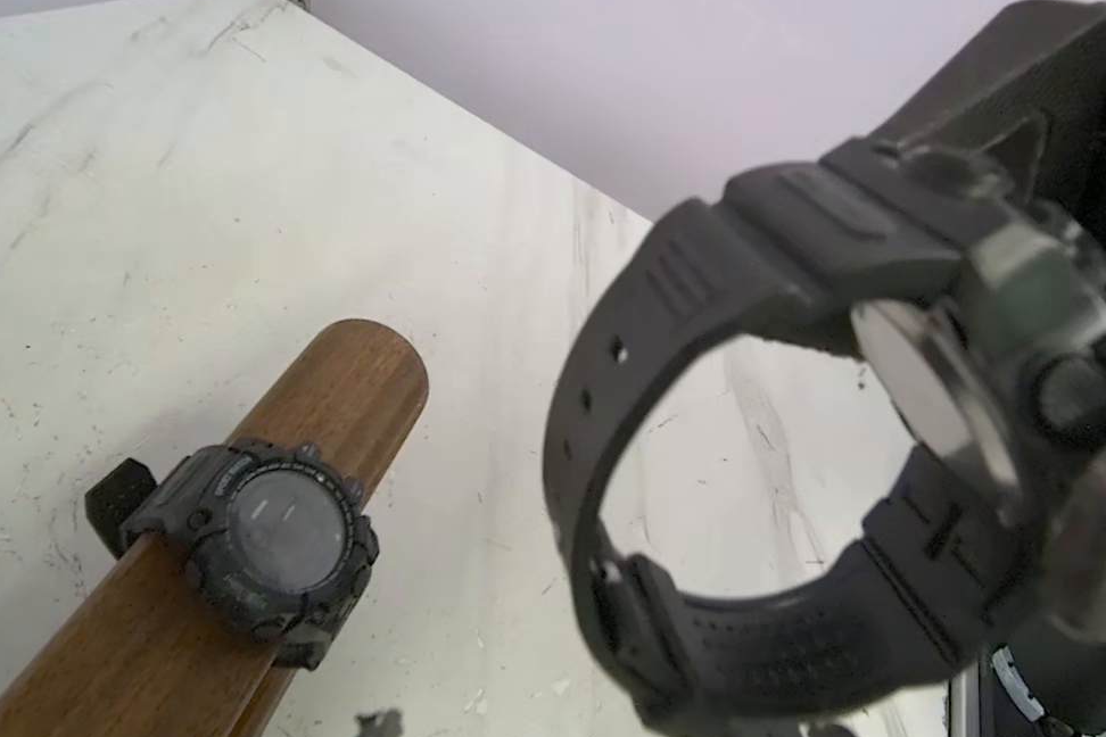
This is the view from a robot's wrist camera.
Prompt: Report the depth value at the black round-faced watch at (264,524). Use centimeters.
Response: Around 22.0 cm

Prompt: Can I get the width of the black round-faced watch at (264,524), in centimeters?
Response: Around 6.5 cm

